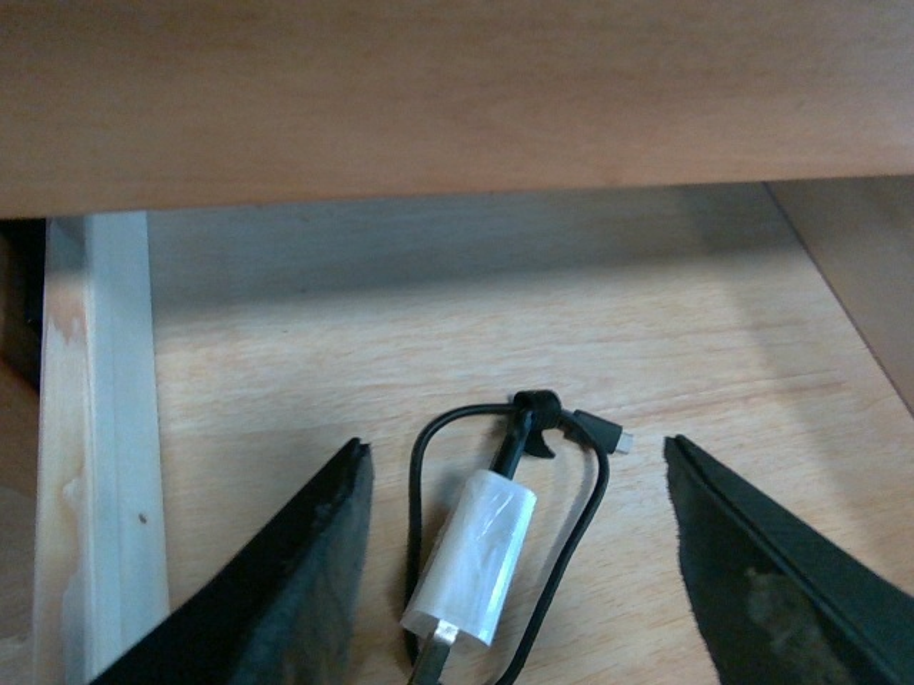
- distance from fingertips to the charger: 8.4 cm.
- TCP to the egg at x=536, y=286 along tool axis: Not in frame.
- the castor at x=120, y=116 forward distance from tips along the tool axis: Not visible.
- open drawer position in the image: x=430, y=344
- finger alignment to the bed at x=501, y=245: Not in view.
